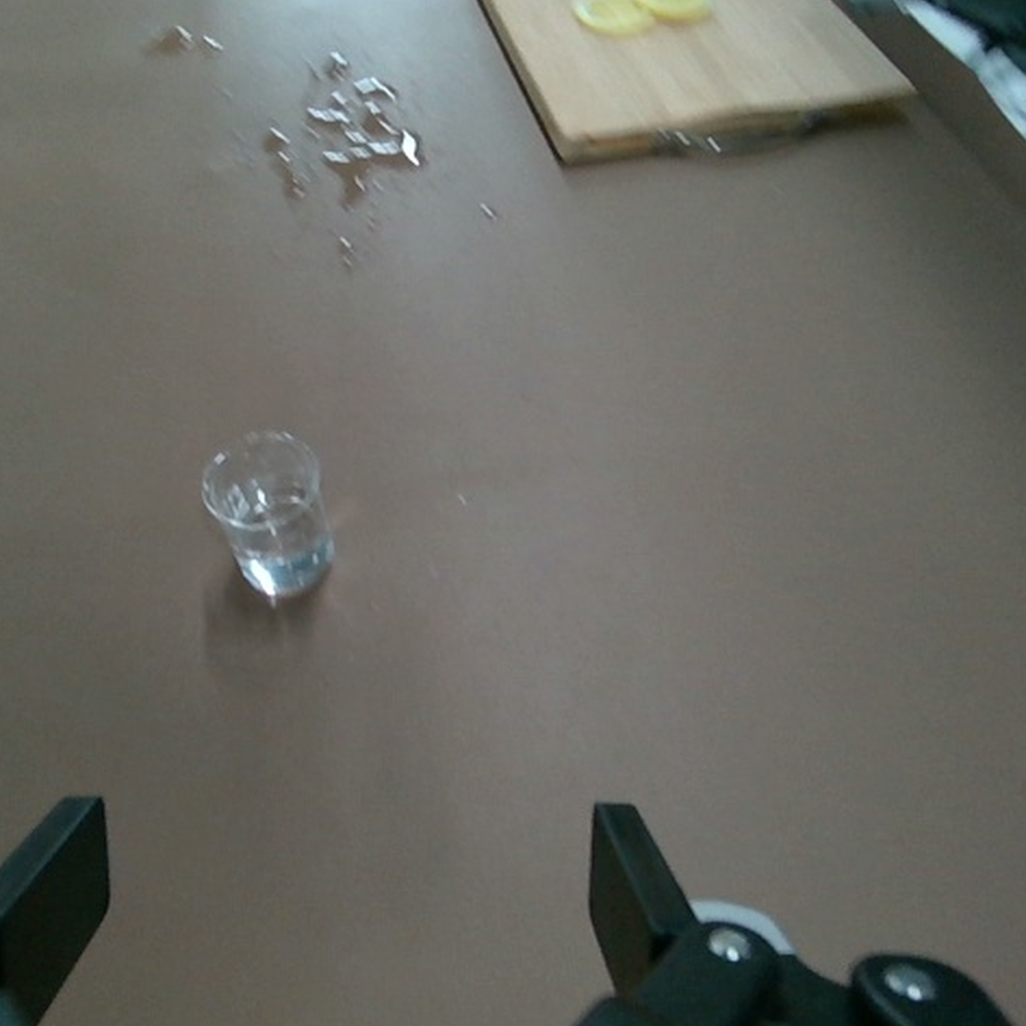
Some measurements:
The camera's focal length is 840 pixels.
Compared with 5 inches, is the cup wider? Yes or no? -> No
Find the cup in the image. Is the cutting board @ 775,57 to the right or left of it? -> Right
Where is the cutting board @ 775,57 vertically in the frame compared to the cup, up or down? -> Up
